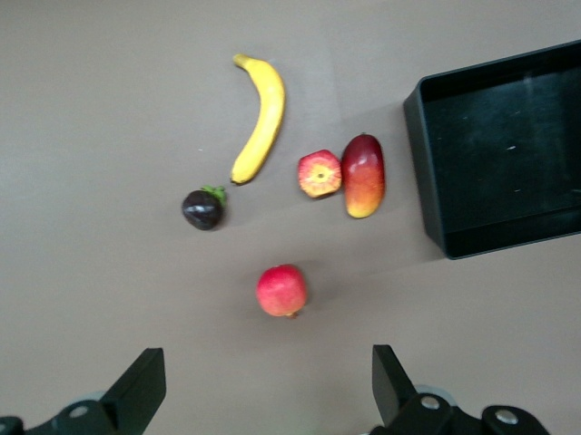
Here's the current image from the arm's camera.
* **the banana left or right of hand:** Left.
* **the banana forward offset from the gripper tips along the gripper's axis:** 35.9 cm.
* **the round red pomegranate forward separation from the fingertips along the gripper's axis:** 35.8 cm.
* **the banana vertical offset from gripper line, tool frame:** Up 23.3 cm.
